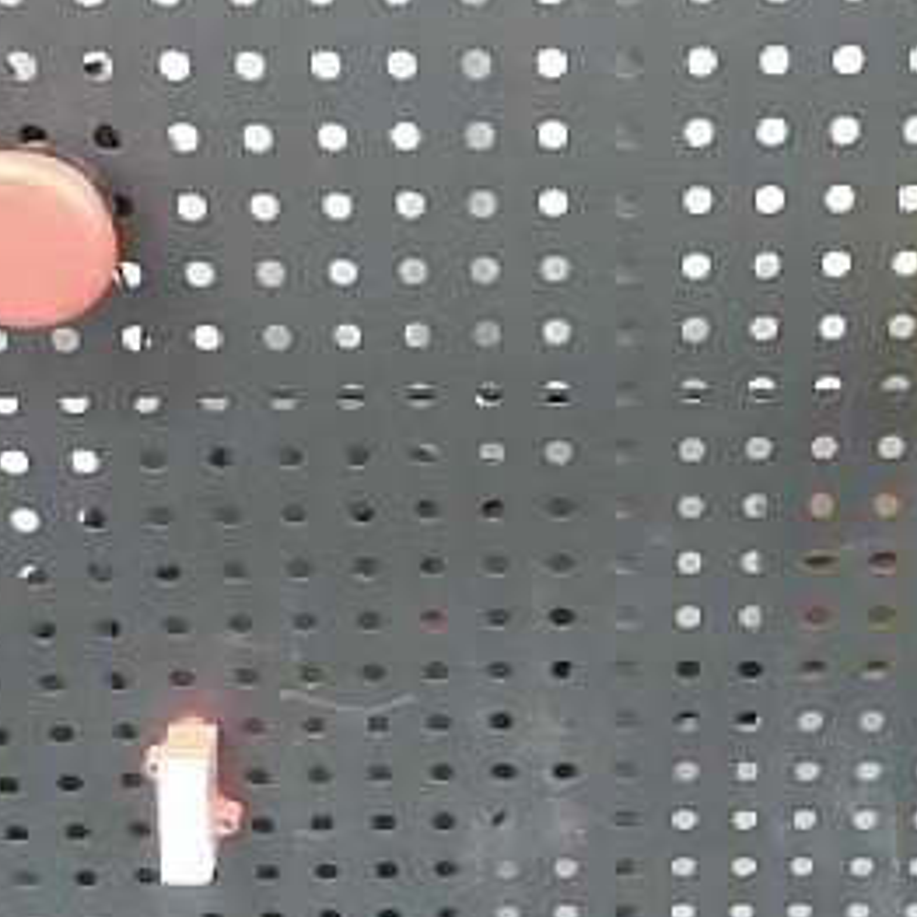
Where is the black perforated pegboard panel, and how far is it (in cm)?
(554, 64), 36.6 cm
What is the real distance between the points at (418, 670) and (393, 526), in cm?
4.2
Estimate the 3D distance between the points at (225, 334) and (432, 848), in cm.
15.6
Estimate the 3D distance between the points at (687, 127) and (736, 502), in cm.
9.4
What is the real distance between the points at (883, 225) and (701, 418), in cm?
6.2
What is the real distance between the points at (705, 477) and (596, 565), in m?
0.035
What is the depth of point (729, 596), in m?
0.426
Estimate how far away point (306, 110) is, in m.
0.367
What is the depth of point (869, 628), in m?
0.428
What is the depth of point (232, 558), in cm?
41.6
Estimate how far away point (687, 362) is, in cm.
39.8
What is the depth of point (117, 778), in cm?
44.7
